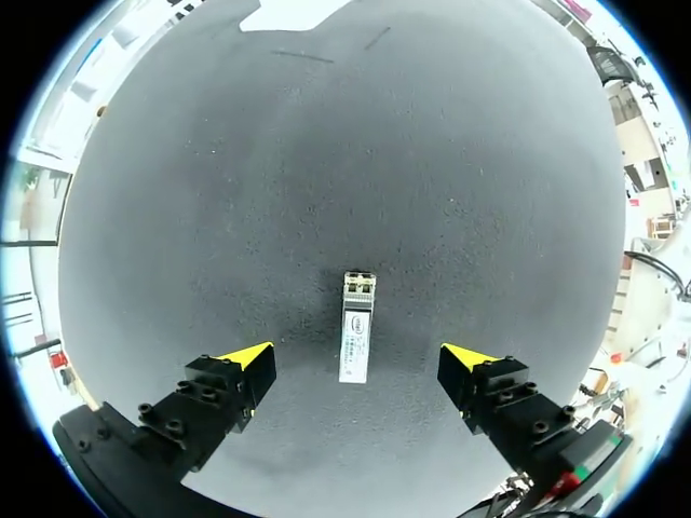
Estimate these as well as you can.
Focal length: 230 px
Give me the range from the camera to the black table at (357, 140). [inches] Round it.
4 inches.
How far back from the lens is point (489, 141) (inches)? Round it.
4 inches.
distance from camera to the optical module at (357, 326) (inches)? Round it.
4 inches.
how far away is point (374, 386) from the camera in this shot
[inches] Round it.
4 inches.
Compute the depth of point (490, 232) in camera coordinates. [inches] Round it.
4 inches.
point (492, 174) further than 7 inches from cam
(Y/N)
N.
